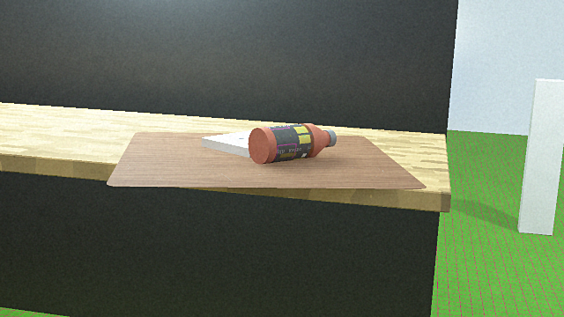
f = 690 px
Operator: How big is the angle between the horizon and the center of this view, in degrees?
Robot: 12 deg
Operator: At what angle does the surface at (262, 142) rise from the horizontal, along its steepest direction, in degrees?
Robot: 90 deg
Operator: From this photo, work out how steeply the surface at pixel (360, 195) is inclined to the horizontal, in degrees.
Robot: 90 deg
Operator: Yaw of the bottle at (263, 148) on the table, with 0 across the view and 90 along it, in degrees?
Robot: 38 deg
